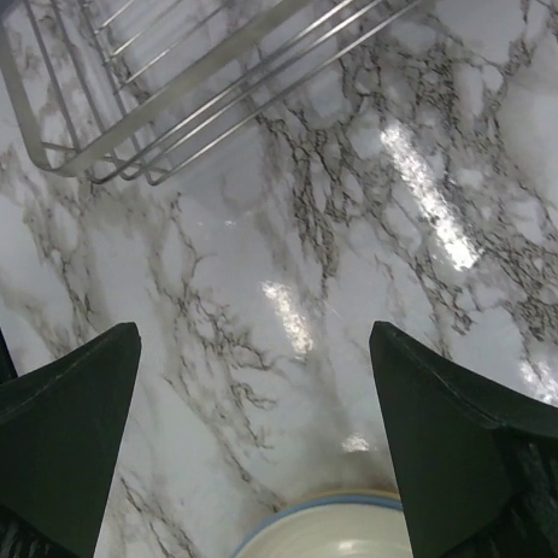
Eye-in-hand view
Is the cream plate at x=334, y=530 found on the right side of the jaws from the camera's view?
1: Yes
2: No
1
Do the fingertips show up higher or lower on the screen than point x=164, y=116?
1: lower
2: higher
1
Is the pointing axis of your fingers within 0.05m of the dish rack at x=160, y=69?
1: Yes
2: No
2
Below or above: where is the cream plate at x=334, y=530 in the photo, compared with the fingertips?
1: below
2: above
1
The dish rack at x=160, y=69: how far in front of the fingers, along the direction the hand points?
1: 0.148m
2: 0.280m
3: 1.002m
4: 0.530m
2
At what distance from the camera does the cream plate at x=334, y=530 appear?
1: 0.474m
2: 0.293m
2
